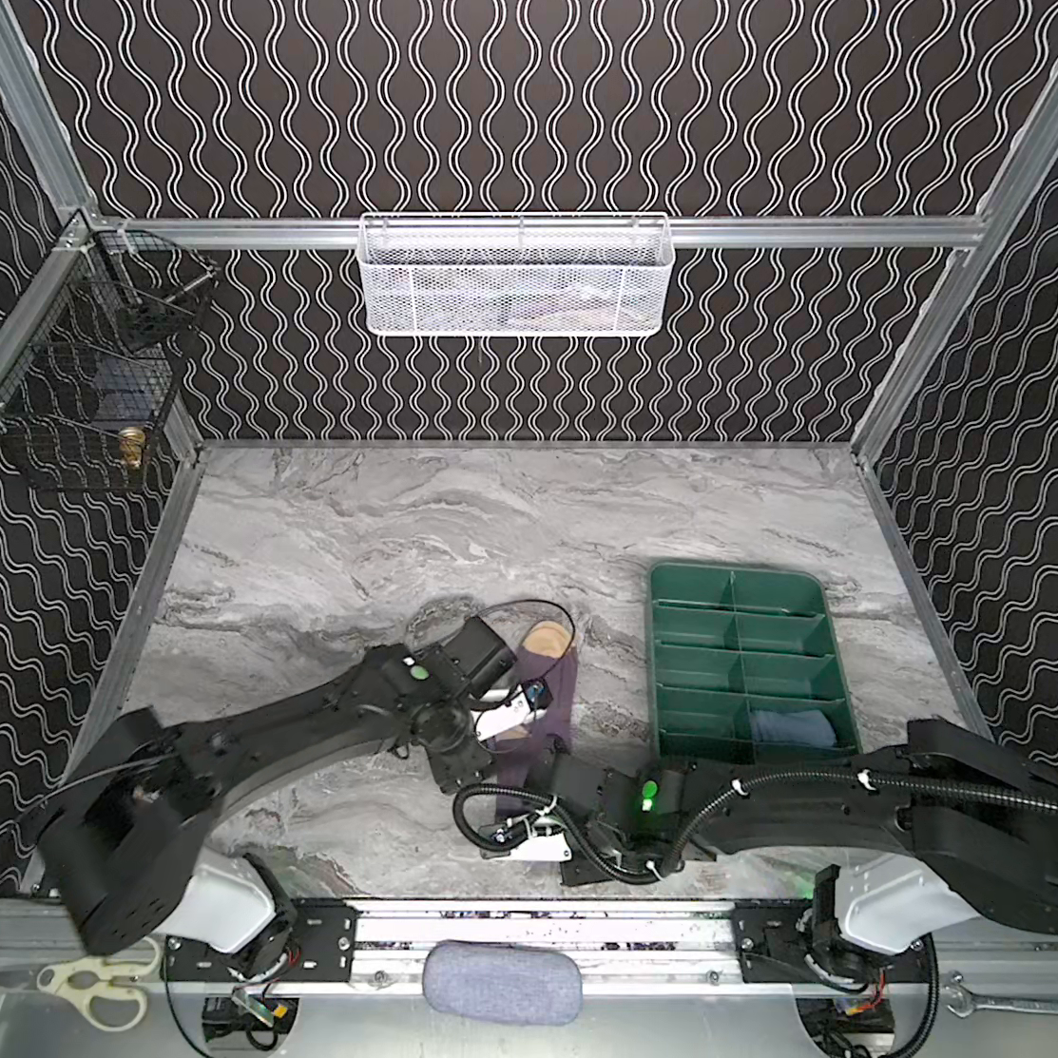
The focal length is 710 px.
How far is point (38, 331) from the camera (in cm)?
79.9
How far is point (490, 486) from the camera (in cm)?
117.5
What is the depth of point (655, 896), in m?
0.794
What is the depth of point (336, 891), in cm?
79.6
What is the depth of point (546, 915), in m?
0.791
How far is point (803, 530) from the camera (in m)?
1.120
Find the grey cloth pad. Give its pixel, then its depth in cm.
(492, 981), 71.0 cm
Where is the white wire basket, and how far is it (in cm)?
(412, 274), 87.1 cm
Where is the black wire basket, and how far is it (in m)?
(85, 400), 0.948 m
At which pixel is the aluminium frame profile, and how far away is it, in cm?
(68, 177), 87.7 cm
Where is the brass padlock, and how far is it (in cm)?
(131, 436), 83.7 cm
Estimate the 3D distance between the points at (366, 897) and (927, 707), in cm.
75.2
